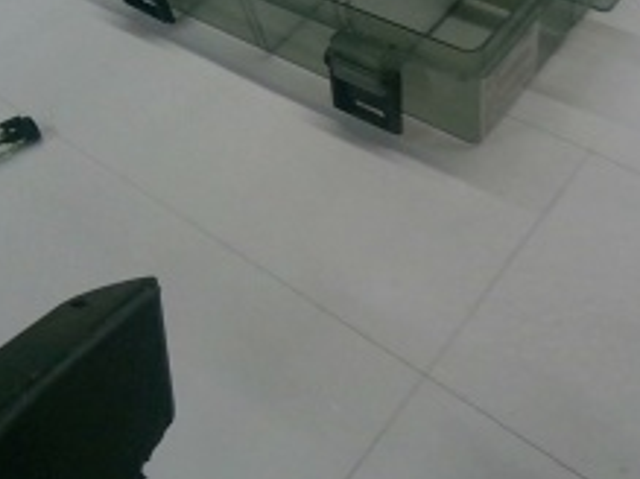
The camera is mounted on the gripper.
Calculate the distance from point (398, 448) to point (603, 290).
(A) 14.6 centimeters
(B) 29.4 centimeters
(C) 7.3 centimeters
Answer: C
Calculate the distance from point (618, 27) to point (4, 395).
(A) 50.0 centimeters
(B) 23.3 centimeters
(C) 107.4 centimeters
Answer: B
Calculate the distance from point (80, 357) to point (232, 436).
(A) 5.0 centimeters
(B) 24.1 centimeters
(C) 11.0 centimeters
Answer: C
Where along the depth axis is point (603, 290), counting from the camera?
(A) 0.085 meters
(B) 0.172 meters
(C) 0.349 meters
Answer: B
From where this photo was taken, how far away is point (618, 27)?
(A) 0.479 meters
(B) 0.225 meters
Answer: B
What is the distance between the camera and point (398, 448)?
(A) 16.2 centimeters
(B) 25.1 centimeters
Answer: A
